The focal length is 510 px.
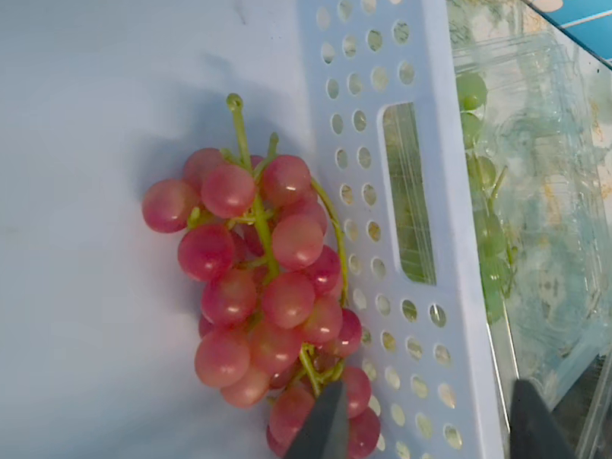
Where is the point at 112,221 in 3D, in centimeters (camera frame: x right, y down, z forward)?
(-6.6, -0.5, 20.6)

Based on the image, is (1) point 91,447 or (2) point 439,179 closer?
(2) point 439,179

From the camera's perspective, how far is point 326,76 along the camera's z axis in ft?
0.738

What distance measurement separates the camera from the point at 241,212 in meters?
0.199

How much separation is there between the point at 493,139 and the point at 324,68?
154mm

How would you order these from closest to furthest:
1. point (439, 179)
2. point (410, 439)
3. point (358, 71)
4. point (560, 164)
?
point (439, 179), point (358, 71), point (410, 439), point (560, 164)

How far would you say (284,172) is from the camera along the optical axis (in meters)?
0.211

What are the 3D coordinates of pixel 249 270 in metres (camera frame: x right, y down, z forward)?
(-0.018, 0.012, 0.207)

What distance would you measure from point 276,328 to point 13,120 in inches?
4.32

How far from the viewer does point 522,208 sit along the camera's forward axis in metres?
0.345

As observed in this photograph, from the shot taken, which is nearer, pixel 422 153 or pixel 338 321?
pixel 422 153

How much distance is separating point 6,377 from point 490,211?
9.62 inches

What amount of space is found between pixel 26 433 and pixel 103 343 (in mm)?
30

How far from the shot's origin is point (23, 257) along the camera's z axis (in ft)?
0.636

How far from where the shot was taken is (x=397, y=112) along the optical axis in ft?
0.657

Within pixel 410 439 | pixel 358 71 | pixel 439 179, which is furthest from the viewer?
pixel 410 439

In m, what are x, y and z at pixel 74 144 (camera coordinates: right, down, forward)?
(-0.077, -0.030, 0.197)

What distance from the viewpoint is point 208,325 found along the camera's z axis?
215 mm

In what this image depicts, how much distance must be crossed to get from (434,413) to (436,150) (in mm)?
101

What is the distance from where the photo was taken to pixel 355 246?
230 mm

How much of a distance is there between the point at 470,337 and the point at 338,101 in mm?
106

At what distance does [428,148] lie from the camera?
0.616 ft
